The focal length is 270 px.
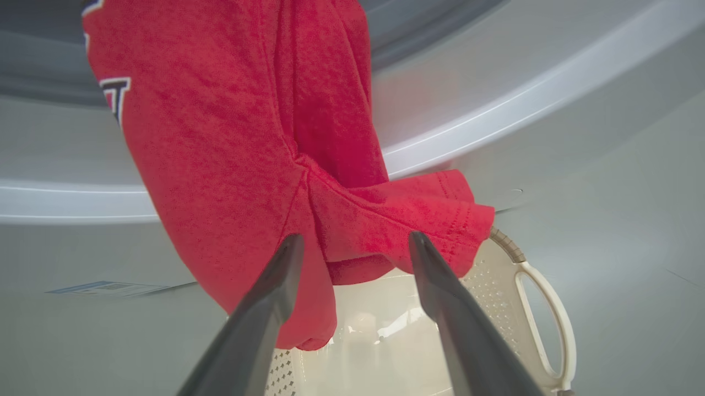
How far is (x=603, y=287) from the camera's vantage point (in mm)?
394

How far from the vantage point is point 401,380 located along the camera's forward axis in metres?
0.293

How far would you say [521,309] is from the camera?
0.199 meters

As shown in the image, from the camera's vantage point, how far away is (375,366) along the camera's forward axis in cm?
29.9

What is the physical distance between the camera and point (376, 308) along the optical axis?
1.050 ft

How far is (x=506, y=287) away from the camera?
21.0cm

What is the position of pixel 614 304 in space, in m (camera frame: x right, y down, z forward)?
(0.399, 0.146, 0.389)

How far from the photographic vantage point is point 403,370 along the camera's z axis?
0.299 metres

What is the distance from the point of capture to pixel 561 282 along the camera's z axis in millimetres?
389

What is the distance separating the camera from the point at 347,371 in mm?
293

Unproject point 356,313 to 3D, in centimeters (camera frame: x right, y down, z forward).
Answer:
(0.4, 12.3, 31.6)

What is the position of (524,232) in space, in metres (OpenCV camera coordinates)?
(0.261, 0.037, 0.404)
